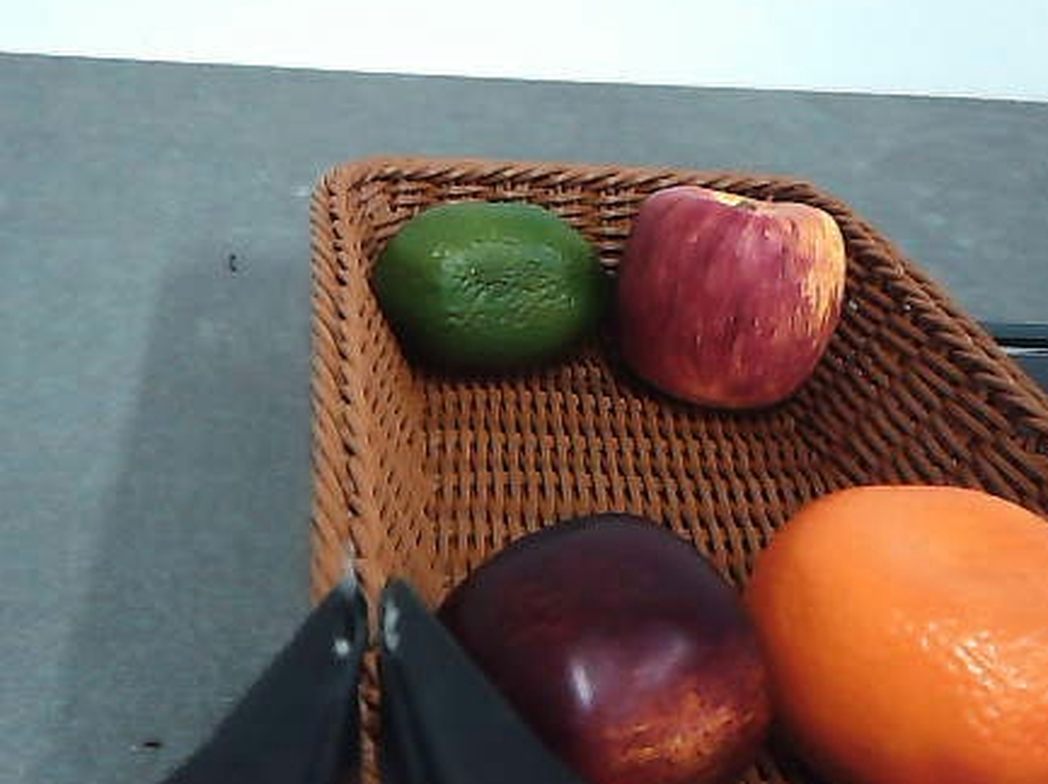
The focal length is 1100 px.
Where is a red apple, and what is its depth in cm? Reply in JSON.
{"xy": [732, 294], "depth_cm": 33.9}
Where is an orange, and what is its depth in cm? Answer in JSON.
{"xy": [942, 647], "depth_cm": 21.1}
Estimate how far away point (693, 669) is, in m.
0.20
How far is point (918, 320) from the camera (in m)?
0.34
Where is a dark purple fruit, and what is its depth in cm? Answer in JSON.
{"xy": [615, 659], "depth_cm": 20.2}
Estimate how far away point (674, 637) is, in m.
0.21
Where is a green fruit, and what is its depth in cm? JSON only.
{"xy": [490, 284], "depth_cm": 35.6}
